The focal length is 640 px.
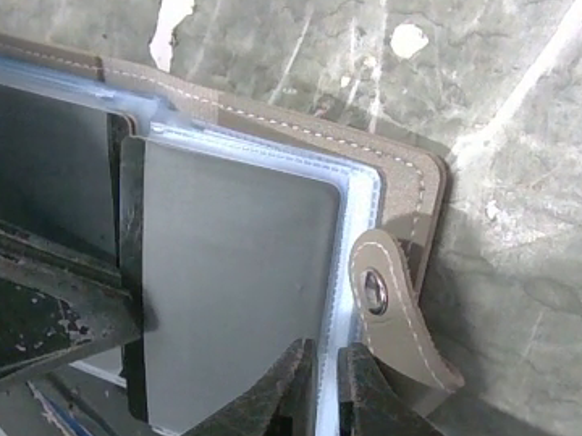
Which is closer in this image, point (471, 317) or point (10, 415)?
point (471, 317)

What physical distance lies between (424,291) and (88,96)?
99mm

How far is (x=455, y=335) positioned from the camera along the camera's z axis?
0.131 meters

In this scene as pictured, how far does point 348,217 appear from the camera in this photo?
0.450ft

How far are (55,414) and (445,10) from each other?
0.260 m

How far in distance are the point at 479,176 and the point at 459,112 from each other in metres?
0.013

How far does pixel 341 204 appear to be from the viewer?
137mm

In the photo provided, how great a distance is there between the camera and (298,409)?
0.110 m

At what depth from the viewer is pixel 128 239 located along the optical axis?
0.164 meters

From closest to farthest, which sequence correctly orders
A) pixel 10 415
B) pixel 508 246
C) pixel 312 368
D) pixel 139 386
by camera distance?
1. pixel 508 246
2. pixel 312 368
3. pixel 139 386
4. pixel 10 415

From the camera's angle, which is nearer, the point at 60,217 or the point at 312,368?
the point at 312,368

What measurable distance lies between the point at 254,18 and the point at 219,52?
0.055 ft

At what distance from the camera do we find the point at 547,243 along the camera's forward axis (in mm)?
113

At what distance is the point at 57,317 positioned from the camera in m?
0.162

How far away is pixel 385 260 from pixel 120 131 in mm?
78

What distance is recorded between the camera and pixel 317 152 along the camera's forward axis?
0.140 m

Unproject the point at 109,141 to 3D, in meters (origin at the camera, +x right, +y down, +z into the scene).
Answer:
(-0.045, -0.019, 0.166)

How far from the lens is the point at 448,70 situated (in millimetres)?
123

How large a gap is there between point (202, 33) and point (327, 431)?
110mm

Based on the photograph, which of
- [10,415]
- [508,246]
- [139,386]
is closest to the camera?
[508,246]

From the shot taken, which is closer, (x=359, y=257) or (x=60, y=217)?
(x=359, y=257)

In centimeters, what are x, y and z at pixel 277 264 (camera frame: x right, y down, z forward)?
(-0.3, 1.1, 14.8)

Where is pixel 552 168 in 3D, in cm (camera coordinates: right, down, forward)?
(4.6, -0.9, 11.0)
